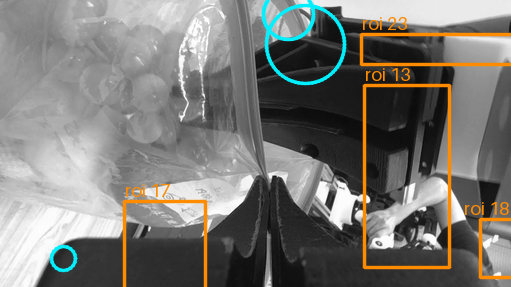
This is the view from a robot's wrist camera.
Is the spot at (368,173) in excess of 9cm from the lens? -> yes
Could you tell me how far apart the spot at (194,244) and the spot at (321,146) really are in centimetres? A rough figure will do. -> 12
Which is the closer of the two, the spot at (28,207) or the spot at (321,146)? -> spot at (321,146)
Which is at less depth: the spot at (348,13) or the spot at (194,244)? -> spot at (194,244)
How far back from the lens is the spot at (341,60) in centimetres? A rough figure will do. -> 14
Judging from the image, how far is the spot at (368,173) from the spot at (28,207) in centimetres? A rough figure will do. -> 32
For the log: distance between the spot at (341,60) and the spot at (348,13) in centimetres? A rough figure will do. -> 68
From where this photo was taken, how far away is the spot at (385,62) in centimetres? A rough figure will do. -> 12
